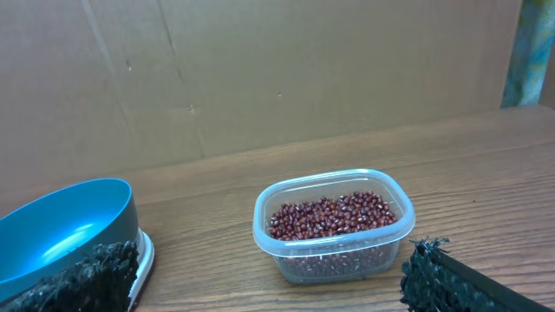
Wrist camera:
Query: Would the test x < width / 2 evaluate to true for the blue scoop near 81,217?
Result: yes
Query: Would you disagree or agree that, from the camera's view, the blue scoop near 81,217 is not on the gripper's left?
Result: disagree
